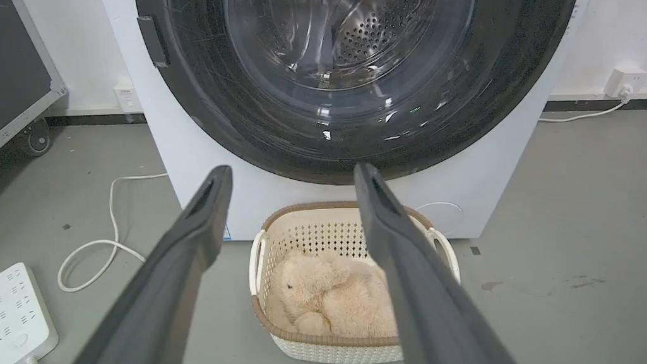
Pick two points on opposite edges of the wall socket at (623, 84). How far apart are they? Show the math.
True span ≈ 10.5 cm
Endpoints: (618, 97), (632, 66)
Span in pixels = √((632 - 618)² + (97 - 66)²) = 34 px
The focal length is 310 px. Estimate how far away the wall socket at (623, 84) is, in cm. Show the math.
Depth = focal length × true span / span in pixels = 310 × 10.5 / 34 = 95.7 cm
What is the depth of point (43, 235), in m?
0.76
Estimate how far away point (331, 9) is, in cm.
41.9
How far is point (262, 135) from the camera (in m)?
0.45
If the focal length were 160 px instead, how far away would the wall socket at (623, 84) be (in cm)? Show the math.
Depth = focal length × true span / span in pixels = 160 × 10.5 / 34 = 49.4 cm
